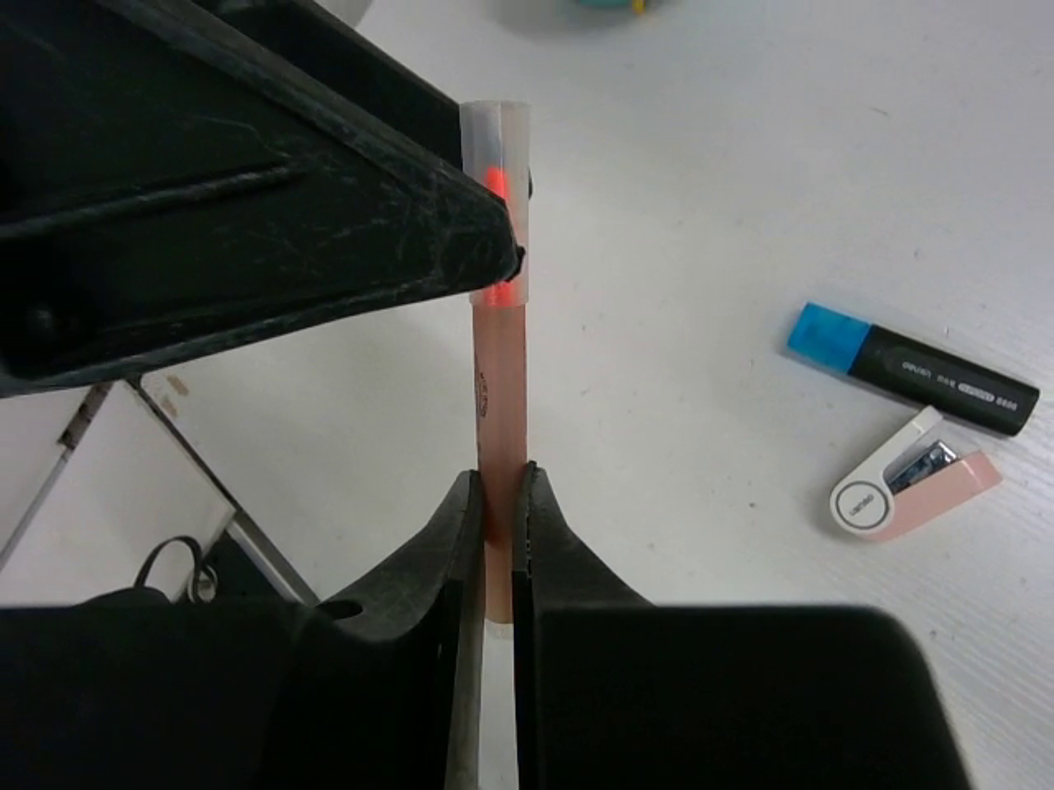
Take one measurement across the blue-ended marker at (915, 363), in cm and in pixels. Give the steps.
Physical size ~ 2.5 cm
Edge pixels: (903, 395), (923, 344)
Size in the image = sqrt((923 - 903)**2 + (395 - 344)**2) = 55 px
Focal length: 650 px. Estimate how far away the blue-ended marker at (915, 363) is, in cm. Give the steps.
Distance = focal length * physical size / size in the image = 650 * 2.5 / 55 = 29.5 cm
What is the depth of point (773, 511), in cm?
32.2
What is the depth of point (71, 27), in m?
0.09
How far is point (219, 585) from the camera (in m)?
0.47
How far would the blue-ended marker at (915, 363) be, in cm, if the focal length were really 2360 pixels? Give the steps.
Distance = focal length * physical size / size in the image = 2360 * 2.5 / 55 = 107.3 cm
